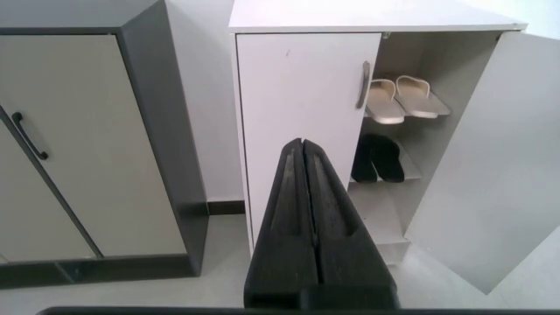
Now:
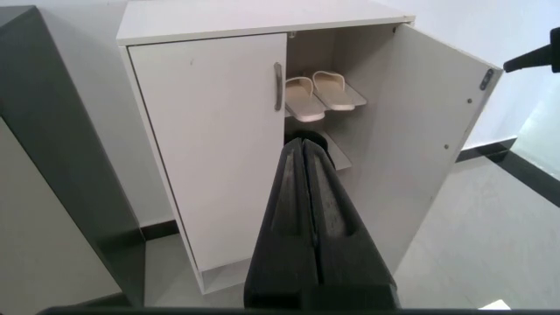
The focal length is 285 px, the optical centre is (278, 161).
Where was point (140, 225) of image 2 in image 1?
[207, 199]
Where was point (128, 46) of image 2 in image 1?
[236, 34]
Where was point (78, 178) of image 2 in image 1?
[171, 146]
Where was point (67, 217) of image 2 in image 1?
[159, 178]
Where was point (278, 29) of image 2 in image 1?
[374, 28]
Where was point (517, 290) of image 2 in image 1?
out of view
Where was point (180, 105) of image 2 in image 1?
[270, 92]
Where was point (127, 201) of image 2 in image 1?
[201, 176]
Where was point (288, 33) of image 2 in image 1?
[382, 33]
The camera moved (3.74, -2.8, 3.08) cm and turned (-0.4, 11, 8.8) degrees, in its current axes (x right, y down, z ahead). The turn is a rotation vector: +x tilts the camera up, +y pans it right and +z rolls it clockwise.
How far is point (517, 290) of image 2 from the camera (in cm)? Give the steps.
Same point in image 1: out of view, so can't triangulate
Depth ≈ 107.9 cm
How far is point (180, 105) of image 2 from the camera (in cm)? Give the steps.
Same point in image 1: (270, 92)
Lens distortion: small
Without the rotation = (270, 92) rotated by (0.4, -11, -8.8) degrees = (203, 94)
Shift in x = 203 − 180 = 23 px
Pixels from centre = 203 − 278 = -75 px
Depth = (focal length × move right − pixels from centre × move ahead) ÷ shift = (285 × 3.74 − (-75) × 3.08) ÷ 23 = (1065.9 − (-231)) ÷ 23 = 1296.9 ÷ 23 = 56.4 cm
